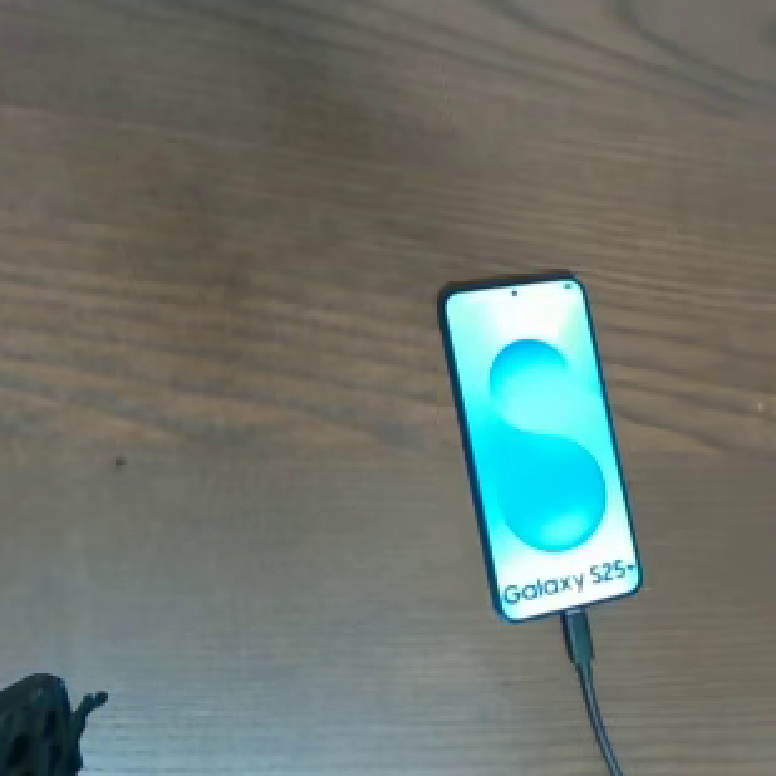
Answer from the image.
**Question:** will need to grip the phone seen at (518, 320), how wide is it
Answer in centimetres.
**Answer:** 7.4

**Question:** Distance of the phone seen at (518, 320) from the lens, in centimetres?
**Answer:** 39.1

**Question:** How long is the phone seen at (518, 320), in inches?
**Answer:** 6.2

